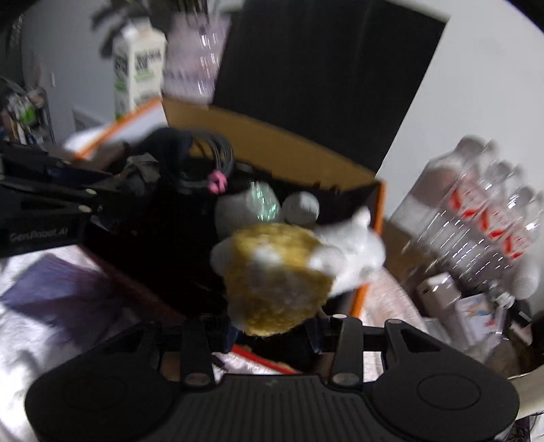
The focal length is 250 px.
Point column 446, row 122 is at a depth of 27.6 centimeters.
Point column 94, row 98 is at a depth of 64.1 centimeters.
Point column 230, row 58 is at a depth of 27.2 centimeters.
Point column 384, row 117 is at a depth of 23.2 centimeters.
